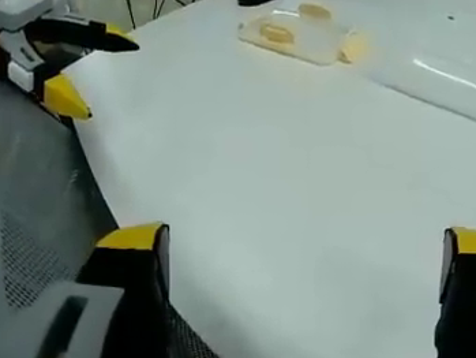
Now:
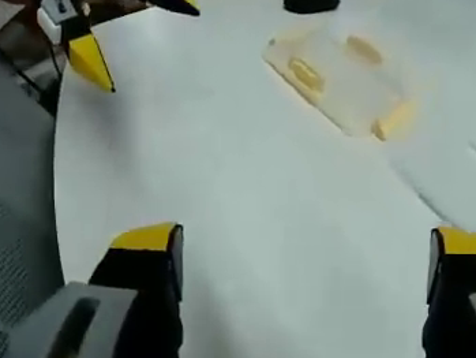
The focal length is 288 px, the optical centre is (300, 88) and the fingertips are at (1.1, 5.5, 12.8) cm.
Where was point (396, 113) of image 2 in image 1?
[354, 43]
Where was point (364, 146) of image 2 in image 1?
[336, 70]
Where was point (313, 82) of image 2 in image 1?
[283, 38]
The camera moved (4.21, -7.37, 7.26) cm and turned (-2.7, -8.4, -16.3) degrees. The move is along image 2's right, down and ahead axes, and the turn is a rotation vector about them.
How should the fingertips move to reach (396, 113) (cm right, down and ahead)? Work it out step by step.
Match in image 1: (354, 43)
Lens distortion: small
Corrected for the turn = (354, 43) rotated by (2.7, 8.4, 16.3) degrees = (412, 51)
Shift in y = 51 - 113 = -62 px
Pixels from centre = 51 - 88 = -37 px
Depth = (focal length * move down - pixels from centre * move ahead) / shift = (288 * (-7.37) - (-37) * 7.26) / (-62) = (-2122.56 - (-268.62)) / (-62) = -1853.94 / (-62) = 29.9 cm
Right of the camera ~ 10.3 cm
Down from the camera ~ 2.7 cm
From the fingertips = (right, down, depth) - fingertips = (10.3, 2.7, 29.9) - (1.1, 5.5, 12.8) = (9.2, -2.8, 17.1) cm
Would the fingertips close on that exact spot? no
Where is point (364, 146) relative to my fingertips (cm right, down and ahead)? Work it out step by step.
Match in image 1: (336, 70)
Lens distortion: small
Corrected for the turn = (336, 70) rotated by (2.7, 8.4, 16.3) degrees = (385, 73)
Shift in y = 73 - 146 = -73 px
Pixels from centre = 73 - 88 = -15 px
Depth = (focal length * move down - pixels from centre * move ahead) / shift = (288 * (-7.37) - (-15) * 7.26) / (-73) = (-2122.56 - (-108.9)) / (-73) = -2013.66 / (-73) = 27.6 cm
Right of the camera ~ 6.3 cm
Down from the camera ~ 5.7 cm
From the fingertips = (right, down, depth) - fingertips = (6.3, 5.7, 27.6) - (1.1, 5.5, 12.8) = (5.2, 0.2, 14.8) cm
Would the fingertips close on that exact spot? no
